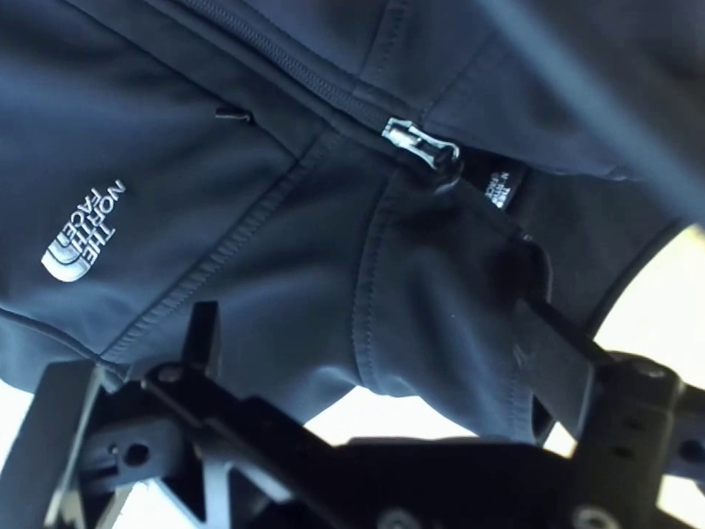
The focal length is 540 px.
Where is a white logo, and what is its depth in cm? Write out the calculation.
Position in the image: (71, 254)
Endpoints: (70, 216), (107, 242)
Size in pixels = sqrt((107 - 70)^2 + (242 - 216)^2) = 45 px
Physical size: about 2.3 cm
Distance = focal length * physical size / size in pixels = 540 * 2.3 / 45 = 27.6 cm
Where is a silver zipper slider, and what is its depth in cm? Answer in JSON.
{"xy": [401, 131], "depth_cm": 21.5}
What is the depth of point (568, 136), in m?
0.19
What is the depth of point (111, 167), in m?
0.25
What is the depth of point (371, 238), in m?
0.23
